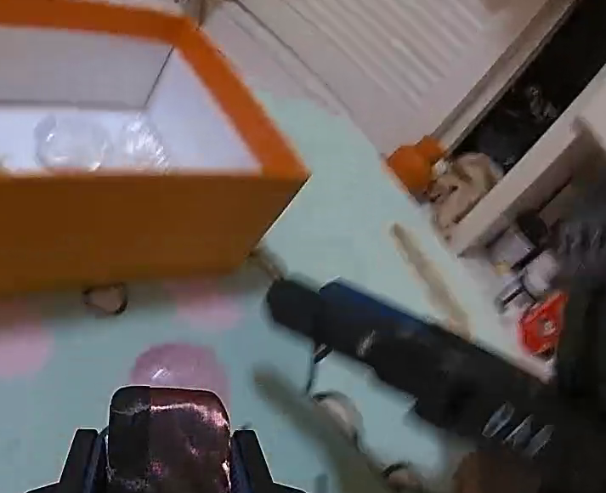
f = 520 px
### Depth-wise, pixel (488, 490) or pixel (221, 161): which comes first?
Going with pixel (488, 490).

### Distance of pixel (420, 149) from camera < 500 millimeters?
No

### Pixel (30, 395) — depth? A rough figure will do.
Looks like 154 millimeters.

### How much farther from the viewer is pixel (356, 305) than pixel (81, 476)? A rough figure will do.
Around 84 millimeters deeper.

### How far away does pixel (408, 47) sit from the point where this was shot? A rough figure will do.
834 millimeters or so.

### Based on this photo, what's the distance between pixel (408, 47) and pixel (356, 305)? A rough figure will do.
Roughly 773 millimeters.

